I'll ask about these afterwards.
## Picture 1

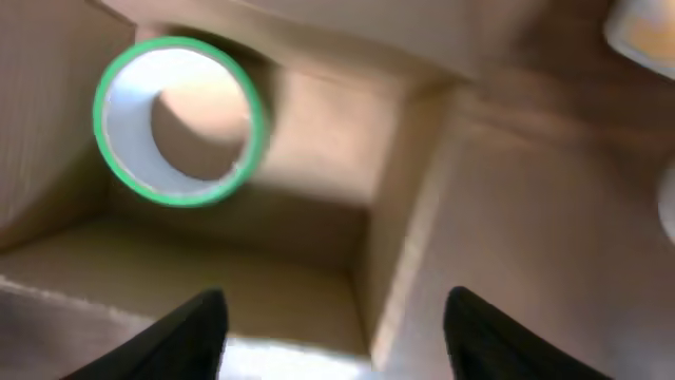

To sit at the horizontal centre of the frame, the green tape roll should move right.
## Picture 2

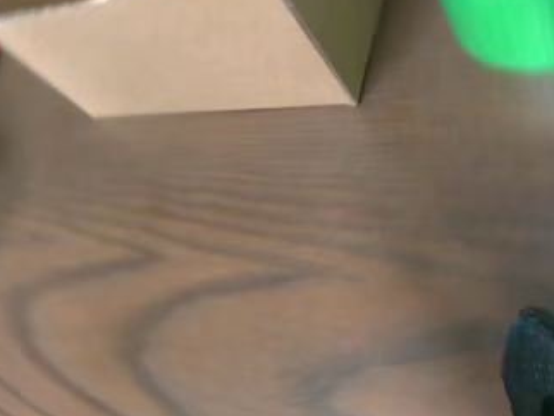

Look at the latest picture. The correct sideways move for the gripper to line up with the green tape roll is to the right.
